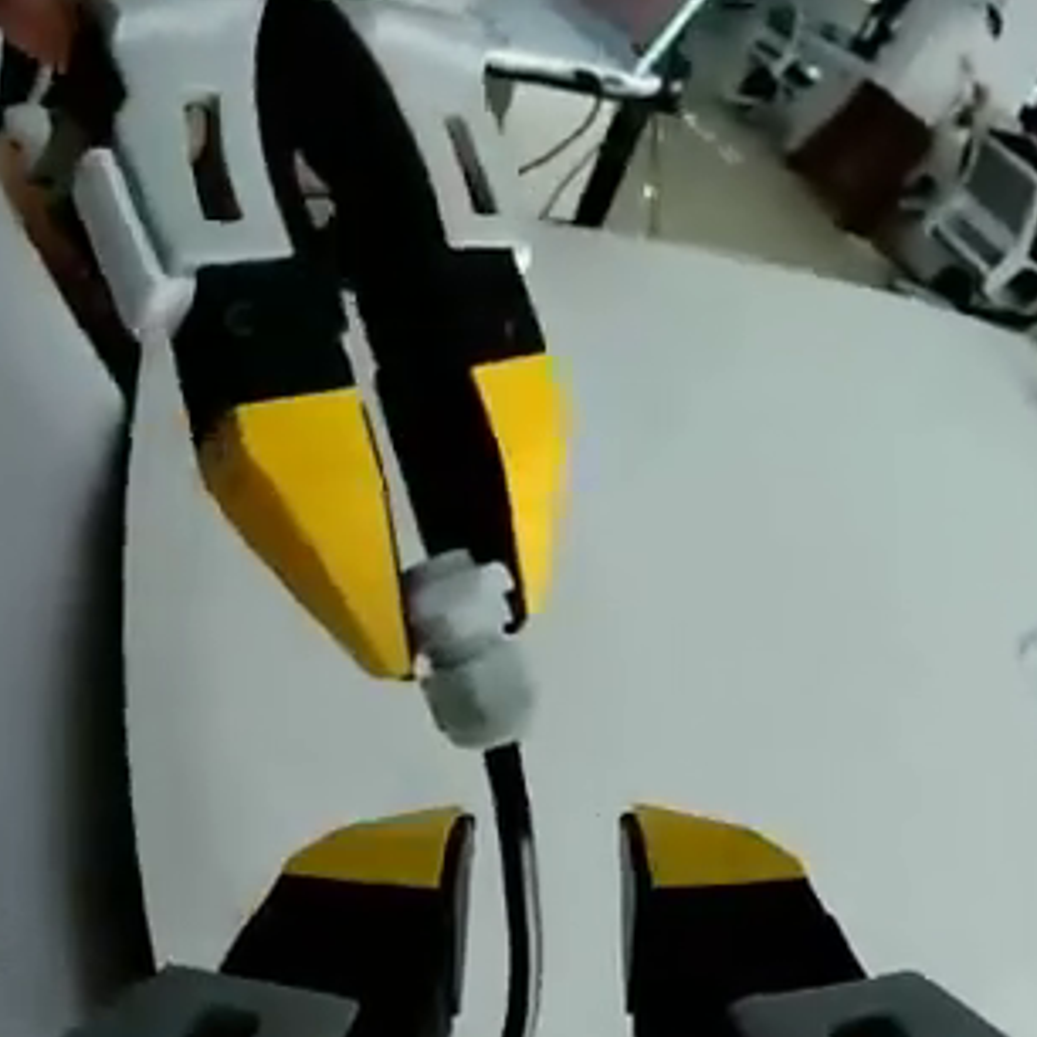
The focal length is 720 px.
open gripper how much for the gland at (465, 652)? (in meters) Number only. 0.017
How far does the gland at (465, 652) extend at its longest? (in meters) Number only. 0.034
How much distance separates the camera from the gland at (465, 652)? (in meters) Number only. 0.116
